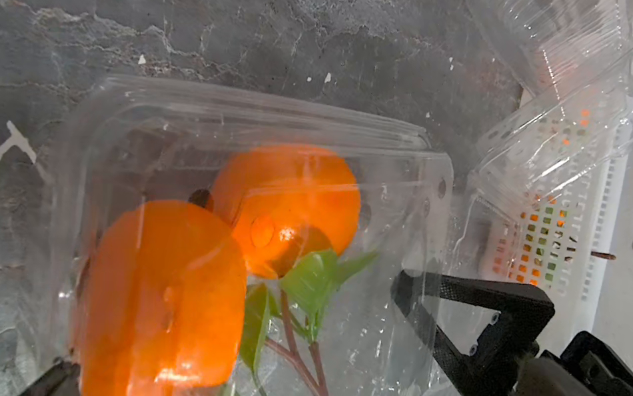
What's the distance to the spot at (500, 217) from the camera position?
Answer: 53.7 cm
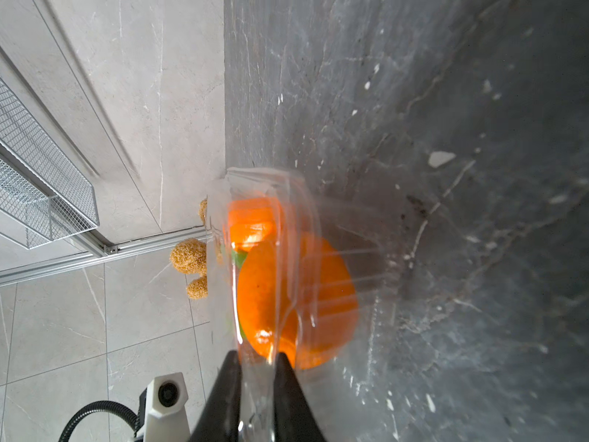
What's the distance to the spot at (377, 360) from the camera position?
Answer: 15.2 cm
